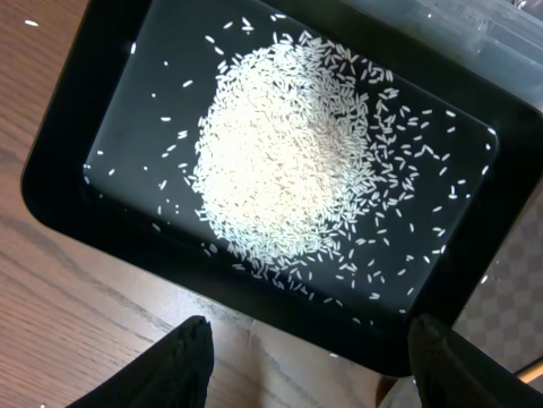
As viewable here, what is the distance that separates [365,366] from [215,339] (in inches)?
4.49

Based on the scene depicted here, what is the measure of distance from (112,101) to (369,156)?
0.573 feet

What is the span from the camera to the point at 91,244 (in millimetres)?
226

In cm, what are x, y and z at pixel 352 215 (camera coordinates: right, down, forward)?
(5.7, 0.8, 25.4)

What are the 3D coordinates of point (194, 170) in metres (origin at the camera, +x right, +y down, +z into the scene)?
(-0.052, -0.023, 0.255)

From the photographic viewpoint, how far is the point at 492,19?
14.7 cm

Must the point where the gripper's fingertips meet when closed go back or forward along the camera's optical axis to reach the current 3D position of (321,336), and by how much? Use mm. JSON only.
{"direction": "forward", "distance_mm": 147}

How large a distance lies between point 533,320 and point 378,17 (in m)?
0.25

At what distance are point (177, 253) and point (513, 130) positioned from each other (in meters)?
0.24

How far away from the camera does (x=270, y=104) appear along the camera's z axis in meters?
0.24

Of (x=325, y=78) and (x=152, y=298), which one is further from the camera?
(x=152, y=298)

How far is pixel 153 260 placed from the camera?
24.1cm

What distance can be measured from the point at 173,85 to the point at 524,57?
7.98 inches

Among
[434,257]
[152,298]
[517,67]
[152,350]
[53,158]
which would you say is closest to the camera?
[152,350]

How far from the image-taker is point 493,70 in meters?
0.20

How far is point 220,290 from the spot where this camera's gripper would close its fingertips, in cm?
15.0

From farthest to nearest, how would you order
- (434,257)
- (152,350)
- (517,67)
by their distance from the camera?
1. (434,257)
2. (517,67)
3. (152,350)

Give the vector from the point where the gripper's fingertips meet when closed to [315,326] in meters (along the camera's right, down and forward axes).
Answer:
(0.021, 0.050, 0.155)

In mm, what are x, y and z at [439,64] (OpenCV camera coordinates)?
(97, -81, 204)

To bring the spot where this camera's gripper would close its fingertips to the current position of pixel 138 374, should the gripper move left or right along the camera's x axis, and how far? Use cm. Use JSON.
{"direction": "left", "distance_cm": 3.2}

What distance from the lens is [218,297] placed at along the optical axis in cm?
22.9

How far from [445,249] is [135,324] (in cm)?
23.4

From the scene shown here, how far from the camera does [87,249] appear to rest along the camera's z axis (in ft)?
0.90

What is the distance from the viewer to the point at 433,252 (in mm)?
255

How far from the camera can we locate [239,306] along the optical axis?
23.0cm

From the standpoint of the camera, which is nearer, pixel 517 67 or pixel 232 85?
pixel 517 67

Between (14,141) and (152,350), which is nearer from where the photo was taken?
(152,350)
